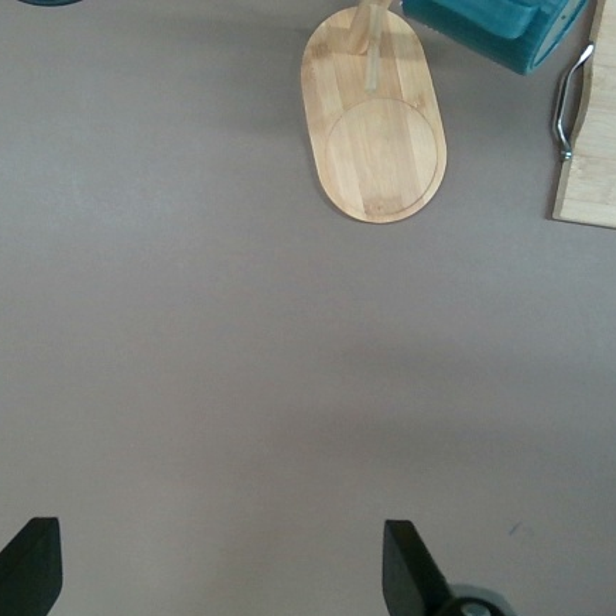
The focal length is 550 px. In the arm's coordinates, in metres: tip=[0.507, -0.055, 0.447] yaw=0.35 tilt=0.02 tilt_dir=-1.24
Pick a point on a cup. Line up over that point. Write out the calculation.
Cup: at (499, 28)
Spot straight below the gripper: (247, 355)
Error right in the picture ≈ 0.162 m
Error up in the picture ≈ 0.229 m
Picture right, in the arm's axes = (cos(yaw), sin(yaw)) = (cos(0.35), sin(0.35)) = (0.939, 0.343)
Picture up, in the arm's axes = (-sin(yaw), cos(yaw)) = (-0.343, 0.939)
Move = error right · picture right + error up · picture up = 0.162 · (0.939, 0.343) + 0.229 · (-0.343, 0.939) = (0.074, 0.271) m
Goal = tip + move = (0.507, -0.055) + (0.074, 0.271) = (0.581, 0.216) m
Length of the move = √(0.074² + 0.271²) = 0.281 m
Already lined up (within 0.02 m)? 0.281 ≥ 0.02, so no
